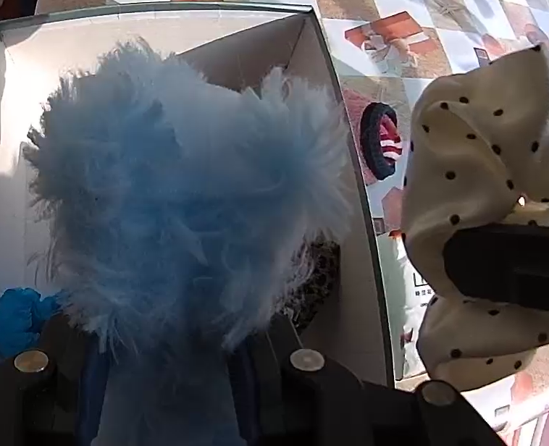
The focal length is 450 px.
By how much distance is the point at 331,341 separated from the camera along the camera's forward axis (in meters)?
0.285

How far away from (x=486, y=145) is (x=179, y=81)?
73mm

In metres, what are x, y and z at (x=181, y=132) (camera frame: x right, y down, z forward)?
(-0.018, -0.018, 0.084)

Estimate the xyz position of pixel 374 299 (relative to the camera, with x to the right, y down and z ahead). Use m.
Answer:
(0.053, 0.040, 0.227)

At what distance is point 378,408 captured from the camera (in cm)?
8.0

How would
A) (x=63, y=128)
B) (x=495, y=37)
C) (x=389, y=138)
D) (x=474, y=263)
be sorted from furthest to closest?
(x=495, y=37)
(x=389, y=138)
(x=474, y=263)
(x=63, y=128)

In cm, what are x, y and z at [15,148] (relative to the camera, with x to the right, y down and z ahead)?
(-17.0, -4.7, 25.5)

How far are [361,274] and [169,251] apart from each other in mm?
170

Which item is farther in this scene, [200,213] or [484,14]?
[484,14]

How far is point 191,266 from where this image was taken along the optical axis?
0.293 feet

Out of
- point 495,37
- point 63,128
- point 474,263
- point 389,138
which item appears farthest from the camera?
point 495,37

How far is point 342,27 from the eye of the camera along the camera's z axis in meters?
0.386

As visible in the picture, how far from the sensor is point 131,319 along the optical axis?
8.8cm

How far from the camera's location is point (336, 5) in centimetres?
39.2

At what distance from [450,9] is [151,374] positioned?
1.592 ft

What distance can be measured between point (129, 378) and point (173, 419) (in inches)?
0.67

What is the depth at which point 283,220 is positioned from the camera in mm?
94

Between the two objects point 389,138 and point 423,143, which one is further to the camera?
point 389,138

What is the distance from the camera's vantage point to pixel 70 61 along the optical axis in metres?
0.263

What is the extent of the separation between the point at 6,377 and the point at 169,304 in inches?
1.43

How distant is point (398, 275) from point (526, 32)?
0.402m

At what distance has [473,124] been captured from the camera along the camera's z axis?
9.7 centimetres

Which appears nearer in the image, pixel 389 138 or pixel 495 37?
pixel 389 138
